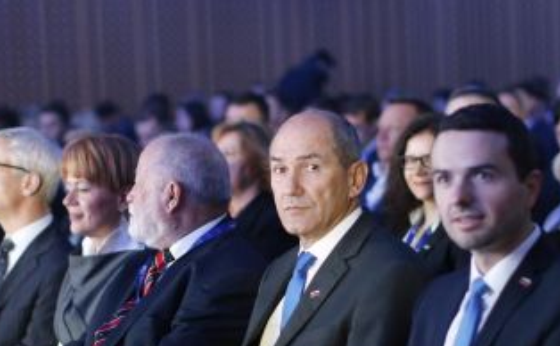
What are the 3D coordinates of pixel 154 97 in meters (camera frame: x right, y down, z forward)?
(-1.06, -0.64, 12.11)

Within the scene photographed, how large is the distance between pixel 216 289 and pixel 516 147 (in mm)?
1213

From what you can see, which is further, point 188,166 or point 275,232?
point 275,232

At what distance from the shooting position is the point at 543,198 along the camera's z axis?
18.7 ft

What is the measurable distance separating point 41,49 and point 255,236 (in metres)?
10.1

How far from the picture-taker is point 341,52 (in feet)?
53.4

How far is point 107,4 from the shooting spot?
15.2m

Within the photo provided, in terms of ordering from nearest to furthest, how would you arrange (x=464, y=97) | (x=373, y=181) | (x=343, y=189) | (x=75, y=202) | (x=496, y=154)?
(x=496, y=154) → (x=343, y=189) → (x=75, y=202) → (x=464, y=97) → (x=373, y=181)

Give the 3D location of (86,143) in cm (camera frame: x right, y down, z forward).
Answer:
(-63, -10, 467)

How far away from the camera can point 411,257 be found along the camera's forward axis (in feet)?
11.2

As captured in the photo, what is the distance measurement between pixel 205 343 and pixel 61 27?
11.5m

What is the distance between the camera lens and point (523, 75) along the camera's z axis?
17.3 meters

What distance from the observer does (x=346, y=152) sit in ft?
12.1

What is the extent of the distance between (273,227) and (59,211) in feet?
4.26

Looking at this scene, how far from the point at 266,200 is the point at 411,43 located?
37.5 ft

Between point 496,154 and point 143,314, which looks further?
point 143,314

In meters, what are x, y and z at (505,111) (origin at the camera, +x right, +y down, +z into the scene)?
(0.48, -0.13, 3.06)

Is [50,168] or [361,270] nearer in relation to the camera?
[361,270]

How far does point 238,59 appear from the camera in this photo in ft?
52.2

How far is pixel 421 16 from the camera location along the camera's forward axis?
54.9ft

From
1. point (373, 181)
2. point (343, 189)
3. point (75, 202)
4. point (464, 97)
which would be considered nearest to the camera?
point (343, 189)

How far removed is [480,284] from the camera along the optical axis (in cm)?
293

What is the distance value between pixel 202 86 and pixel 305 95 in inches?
103
